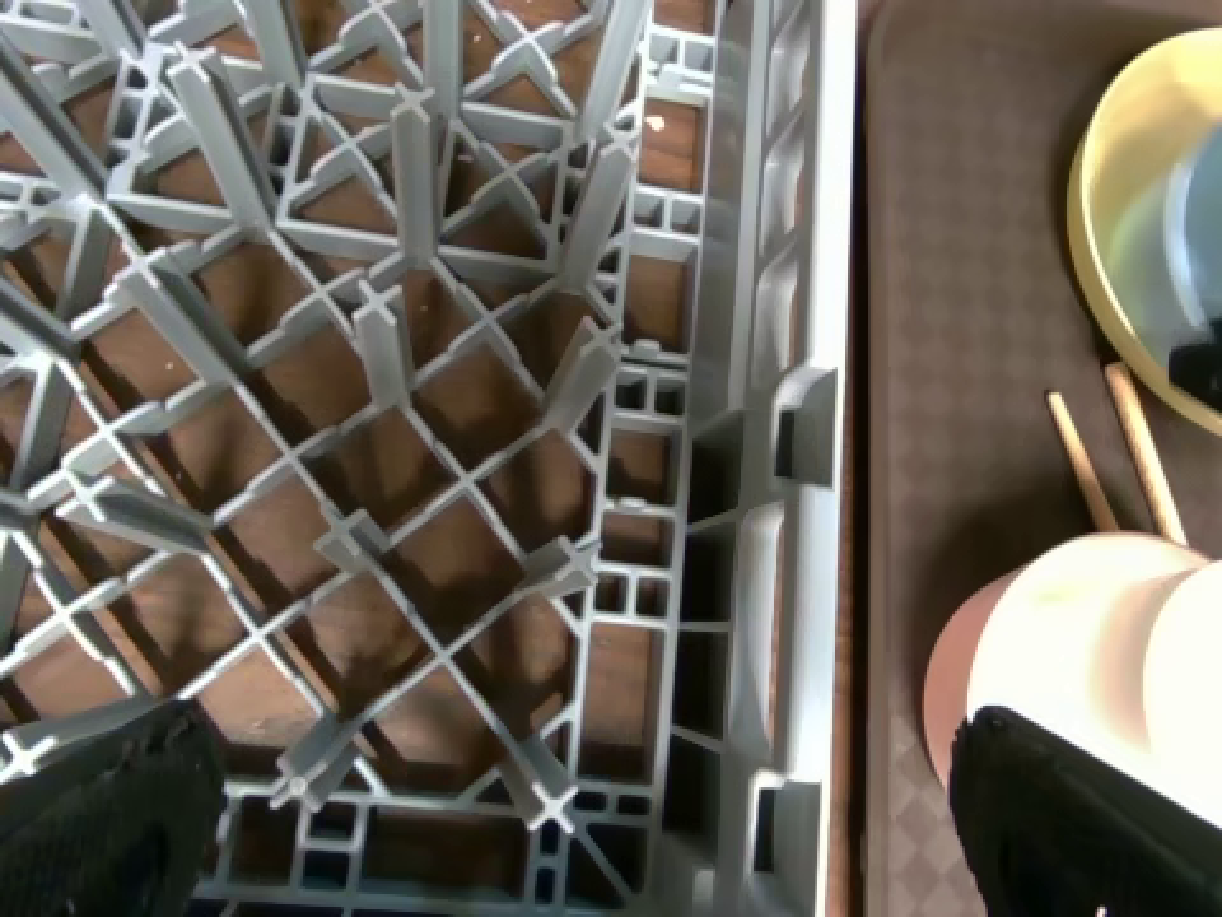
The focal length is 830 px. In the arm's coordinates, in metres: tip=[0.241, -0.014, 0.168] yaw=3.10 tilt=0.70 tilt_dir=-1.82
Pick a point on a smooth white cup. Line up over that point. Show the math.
Smooth white cup: at (1195, 650)
Spot straight below the gripper: (480, 688)
Offset right in the image ~ 0.177 m
Offset up in the image ~ 0.012 m
Image right, in the arm's axes = (cos(yaw), sin(yaw)) = (cos(3.10), sin(3.10)) = (-0.999, 0.042)
Image up, in the arm's axes = (-sin(yaw), cos(yaw)) = (-0.042, -0.999)
Move = offset right * image right + offset up * image up = 0.177 * (-0.999, 0.042) + 0.012 * (-0.042, -0.999) = (-0.177, -0.005) m
Target = tip + move = (0.241, -0.014) + (-0.177, -0.005) = (0.064, -0.019) m
Distance to move = sqrt((-0.177)**2 + (-0.005)**2) = 0.177 m
Lined up to begin with (within 0.02 m)? 0.177 >= 0.02, so no
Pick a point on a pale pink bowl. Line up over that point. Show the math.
Pale pink bowl: at (945, 694)
Spot straight below the gripper: (480, 688)
Offset right in the image ~ 0.149 m
Offset up in the image ~ -0.001 m
Image right, in the arm's axes = (cos(yaw), sin(yaw)) = (cos(3.10), sin(3.10)) = (-0.999, 0.042)
Image up, in the arm's axes = (-sin(yaw), cos(yaw)) = (-0.042, -0.999)
Move = offset right * image right + offset up * image up = 0.149 * (-0.999, 0.042) + (-0.001) * (-0.042, -0.999) = (-0.149, 0.007) m
Target = tip + move = (0.241, -0.014) + (-0.149, 0.007) = (0.092, -0.007) m
Distance to move = sqrt((-0.149)**2 + 0.007**2) = 0.149 m
Lined up to begin with (within 0.02 m)? 0.149 >= 0.02, so no
